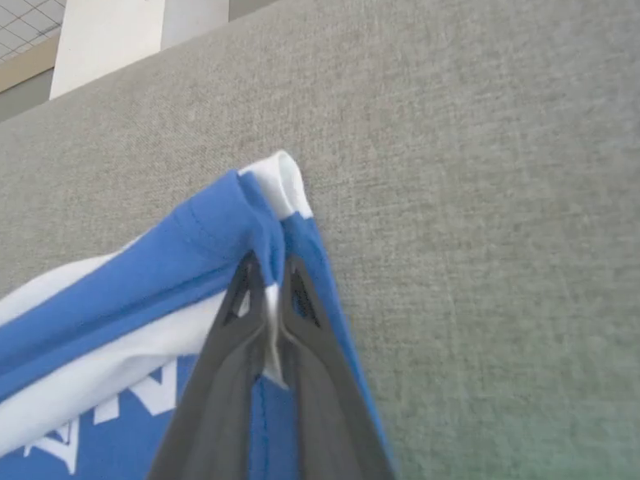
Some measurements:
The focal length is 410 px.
<question>Tell me: point (x=12, y=189) or point (x=466, y=356), which is nearer the camera?</question>
<answer>Point (x=466, y=356).</answer>
<question>Tell me the distance from the camera to point (x=320, y=71). [centimetres]</question>
<answer>About 12.6 centimeters.</answer>
<question>What's the z-distance of point (x=541, y=274) from the camera in centimetres?</question>
<answer>About 9.1 centimeters.</answer>
